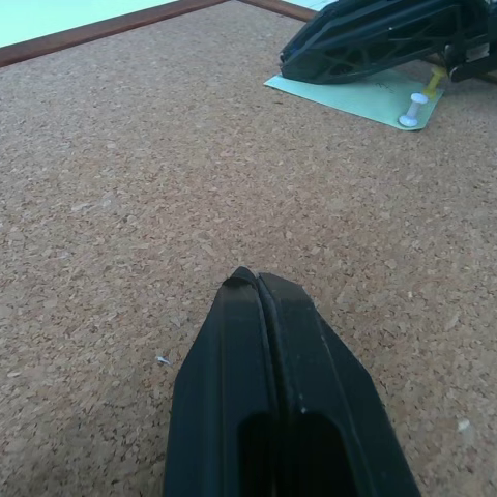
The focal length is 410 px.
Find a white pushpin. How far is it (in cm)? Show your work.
Pixel: (419, 98)
Opposite edges: (405, 126), (422, 95)
Size in the image = sqrt((422 - 405)^2 + (126 - 95)^2) = 35 px
Real size: about 1.4 cm
Depth = focal length * real size / size in the image = 410 * 1.4 / 35 = 16.4 cm
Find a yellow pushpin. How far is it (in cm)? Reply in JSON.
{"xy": [440, 72], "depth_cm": 20.7}
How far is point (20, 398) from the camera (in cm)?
8.8
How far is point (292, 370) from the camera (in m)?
0.063
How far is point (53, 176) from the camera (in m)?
0.141
